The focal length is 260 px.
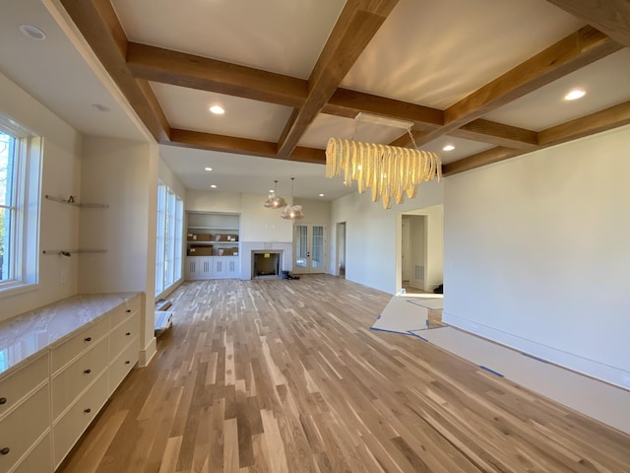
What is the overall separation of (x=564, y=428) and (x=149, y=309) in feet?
13.3

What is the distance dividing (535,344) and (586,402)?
3.49 ft

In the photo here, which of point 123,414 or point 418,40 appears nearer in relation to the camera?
point 418,40

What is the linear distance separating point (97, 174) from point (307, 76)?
7.92 feet

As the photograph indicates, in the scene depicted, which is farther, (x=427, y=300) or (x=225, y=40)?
(x=427, y=300)

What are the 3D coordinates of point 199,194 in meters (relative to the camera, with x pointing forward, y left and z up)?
(8.80, 3.97, 1.43)

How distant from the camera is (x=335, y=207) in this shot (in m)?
10.4

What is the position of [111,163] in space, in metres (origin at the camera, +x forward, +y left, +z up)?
(2.76, 2.18, 0.79)

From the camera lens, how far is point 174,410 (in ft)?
7.05

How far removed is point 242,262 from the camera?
9.15 metres

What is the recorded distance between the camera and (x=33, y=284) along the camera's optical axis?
211 cm

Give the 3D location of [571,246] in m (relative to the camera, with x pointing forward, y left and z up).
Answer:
(3.05, -3.05, -0.12)

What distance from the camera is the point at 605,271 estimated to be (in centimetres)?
278

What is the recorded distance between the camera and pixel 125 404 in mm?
2209

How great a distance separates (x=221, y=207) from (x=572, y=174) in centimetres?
870

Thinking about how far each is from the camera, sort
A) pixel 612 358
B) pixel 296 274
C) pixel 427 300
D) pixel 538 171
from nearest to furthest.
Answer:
pixel 612 358 < pixel 538 171 < pixel 427 300 < pixel 296 274

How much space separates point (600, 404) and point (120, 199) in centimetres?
507

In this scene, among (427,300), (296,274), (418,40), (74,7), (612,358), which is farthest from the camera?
(296,274)

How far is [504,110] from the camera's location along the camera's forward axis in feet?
8.75

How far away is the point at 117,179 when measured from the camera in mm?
2758

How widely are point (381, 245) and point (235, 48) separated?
642 cm

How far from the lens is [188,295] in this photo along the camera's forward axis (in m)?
6.57
